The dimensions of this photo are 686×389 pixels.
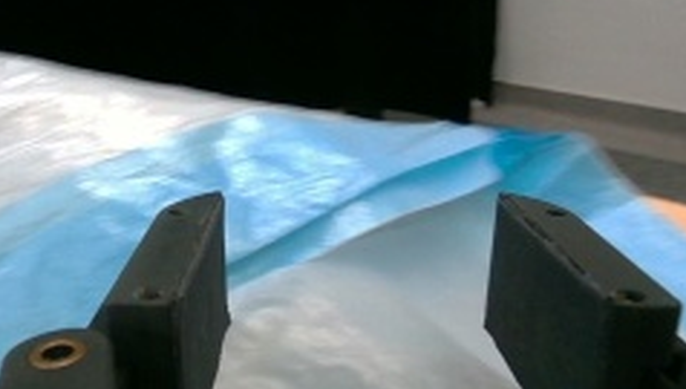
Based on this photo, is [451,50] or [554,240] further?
[451,50]

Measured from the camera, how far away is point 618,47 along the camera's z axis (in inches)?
69.82

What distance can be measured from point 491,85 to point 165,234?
2068mm

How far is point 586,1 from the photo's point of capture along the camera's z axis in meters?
1.76

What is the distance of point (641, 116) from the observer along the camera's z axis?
1817 millimetres

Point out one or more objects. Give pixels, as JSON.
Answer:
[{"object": "blue band", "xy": [272, 171]}]

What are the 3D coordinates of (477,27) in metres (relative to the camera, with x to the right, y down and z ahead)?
(0.325, -0.408, 1.562)

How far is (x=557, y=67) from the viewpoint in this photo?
75.13 inches

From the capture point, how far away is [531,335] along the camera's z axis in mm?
92

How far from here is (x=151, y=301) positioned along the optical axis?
0.230 ft

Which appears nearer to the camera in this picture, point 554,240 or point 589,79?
point 554,240

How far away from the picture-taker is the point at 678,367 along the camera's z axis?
0.07 meters

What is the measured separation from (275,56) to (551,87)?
859 millimetres

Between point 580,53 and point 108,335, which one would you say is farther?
point 580,53

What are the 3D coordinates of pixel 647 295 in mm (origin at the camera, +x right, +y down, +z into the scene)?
(35, 12, 75)

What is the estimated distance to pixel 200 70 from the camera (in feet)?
4.95

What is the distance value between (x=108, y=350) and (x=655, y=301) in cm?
6.1

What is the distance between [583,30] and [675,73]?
26.6 centimetres
